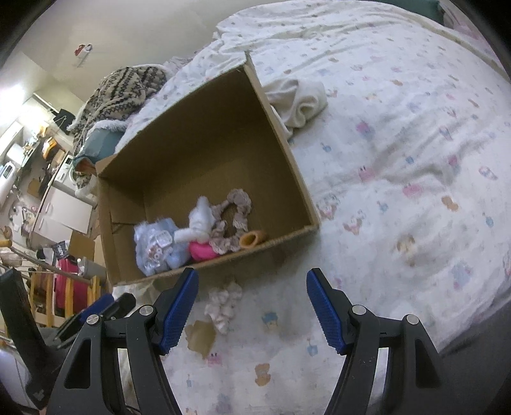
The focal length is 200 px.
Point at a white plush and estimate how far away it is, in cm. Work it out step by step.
Pixel: (200, 220)
Opposite edges: (188, 218), (210, 233)
Size in pixels = √((210 - 188)² + (233 - 218)²) = 27 px
True size ≈ 3.3 cm
Distance from the camera = focal length · true size / size in pixels = 200 · 3.3 / 27 = 24.4 cm
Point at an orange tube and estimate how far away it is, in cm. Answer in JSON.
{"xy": [252, 239], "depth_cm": 21.0}
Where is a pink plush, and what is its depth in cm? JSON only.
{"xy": [201, 251], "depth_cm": 23.6}
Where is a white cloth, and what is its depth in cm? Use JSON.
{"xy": [300, 102], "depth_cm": 23.9}
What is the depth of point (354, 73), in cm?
26.4
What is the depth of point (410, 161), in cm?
17.8
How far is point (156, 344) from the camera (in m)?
0.059
